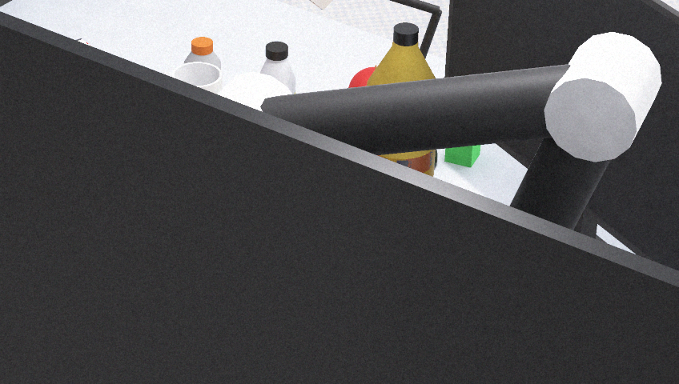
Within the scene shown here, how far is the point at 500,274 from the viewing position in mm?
1589

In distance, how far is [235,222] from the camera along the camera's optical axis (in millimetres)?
1747

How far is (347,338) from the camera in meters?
1.73

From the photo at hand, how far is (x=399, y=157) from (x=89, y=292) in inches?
20.82

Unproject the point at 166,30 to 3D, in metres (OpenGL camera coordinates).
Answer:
(-0.261, 0.245, -2.887)

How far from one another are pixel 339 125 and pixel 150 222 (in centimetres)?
21.0

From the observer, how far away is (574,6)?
2.20 metres

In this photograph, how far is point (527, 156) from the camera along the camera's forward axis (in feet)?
7.78

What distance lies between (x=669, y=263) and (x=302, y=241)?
0.63m

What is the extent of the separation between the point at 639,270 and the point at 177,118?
18.19 inches

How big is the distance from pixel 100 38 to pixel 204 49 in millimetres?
289

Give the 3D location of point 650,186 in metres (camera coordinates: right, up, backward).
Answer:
(0.354, 0.006, -2.170)

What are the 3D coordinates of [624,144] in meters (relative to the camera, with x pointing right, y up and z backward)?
(0.271, 0.045, -1.814)

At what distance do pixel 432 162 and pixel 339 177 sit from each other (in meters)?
0.71

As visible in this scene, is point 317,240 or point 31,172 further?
point 31,172

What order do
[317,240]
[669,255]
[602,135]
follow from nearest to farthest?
[317,240]
[602,135]
[669,255]

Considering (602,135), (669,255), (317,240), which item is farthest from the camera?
(669,255)

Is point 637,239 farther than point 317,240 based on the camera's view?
Yes

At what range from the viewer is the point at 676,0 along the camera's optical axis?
433.3cm

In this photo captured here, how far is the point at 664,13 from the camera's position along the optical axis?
6.770ft

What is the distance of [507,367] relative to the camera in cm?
163.3

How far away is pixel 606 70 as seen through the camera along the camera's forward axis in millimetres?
1806

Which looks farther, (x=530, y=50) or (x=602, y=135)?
(x=530, y=50)
